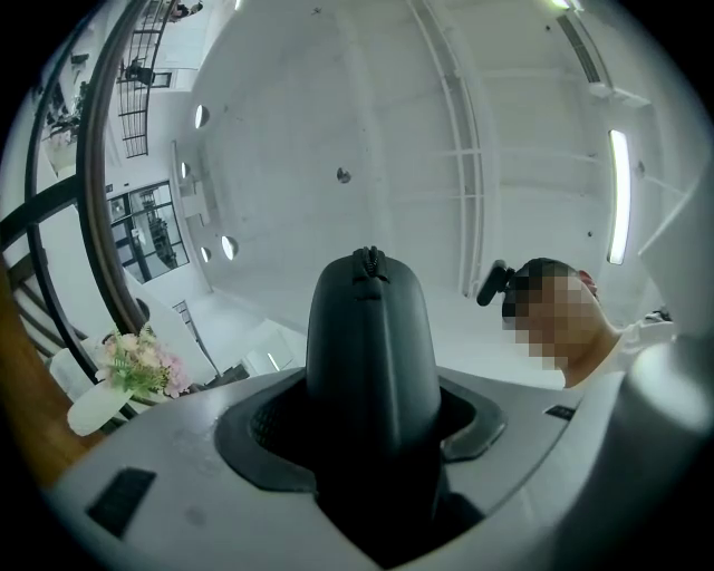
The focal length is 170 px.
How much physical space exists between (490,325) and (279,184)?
13.530ft

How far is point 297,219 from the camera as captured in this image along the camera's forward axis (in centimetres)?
312.7

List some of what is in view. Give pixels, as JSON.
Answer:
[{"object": "long white ceiling strip lamp", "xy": [621, 196]}, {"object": "black moulded glasses case", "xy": [372, 358]}]

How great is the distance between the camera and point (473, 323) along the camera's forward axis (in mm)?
1625

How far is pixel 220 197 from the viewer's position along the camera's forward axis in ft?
12.312

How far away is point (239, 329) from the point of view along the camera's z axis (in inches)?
108.32

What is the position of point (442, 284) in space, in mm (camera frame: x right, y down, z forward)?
(1169, 9, 2288)

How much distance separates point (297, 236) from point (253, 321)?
1.923 meters

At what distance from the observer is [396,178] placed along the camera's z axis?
80.45 inches

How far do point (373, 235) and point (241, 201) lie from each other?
11.837 feet

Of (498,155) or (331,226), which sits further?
(331,226)

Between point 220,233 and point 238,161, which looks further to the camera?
point 220,233

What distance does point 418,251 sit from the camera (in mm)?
2305

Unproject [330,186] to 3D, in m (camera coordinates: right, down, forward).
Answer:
(-0.493, -1.600, 2.515)

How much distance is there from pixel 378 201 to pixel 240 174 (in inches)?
141.61

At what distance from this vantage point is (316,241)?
3.156m

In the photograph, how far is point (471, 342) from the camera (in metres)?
1.408

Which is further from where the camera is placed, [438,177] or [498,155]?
[438,177]
